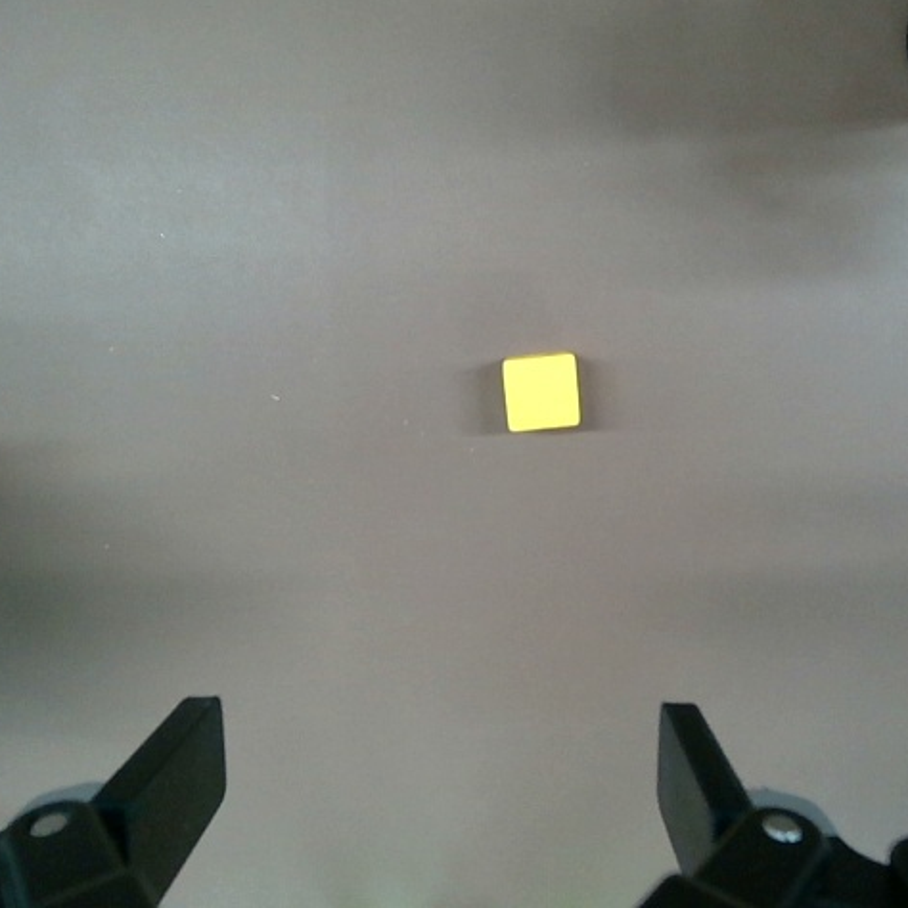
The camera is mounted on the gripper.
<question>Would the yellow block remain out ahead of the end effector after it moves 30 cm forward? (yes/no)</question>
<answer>yes</answer>
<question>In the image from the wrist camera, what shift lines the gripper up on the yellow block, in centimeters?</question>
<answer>right 4.4, then up 6.6</answer>
